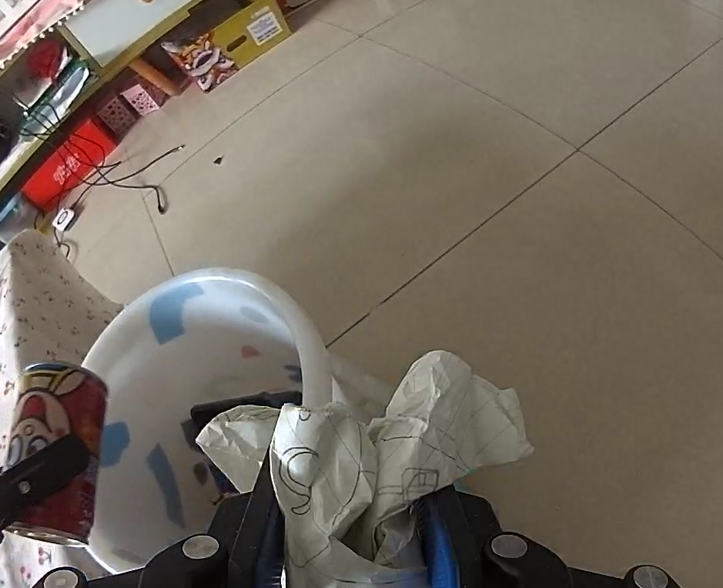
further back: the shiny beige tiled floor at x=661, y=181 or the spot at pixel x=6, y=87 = The spot at pixel x=6, y=87.
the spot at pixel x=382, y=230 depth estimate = 26 in.
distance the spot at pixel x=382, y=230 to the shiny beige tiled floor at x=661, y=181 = 16 in.
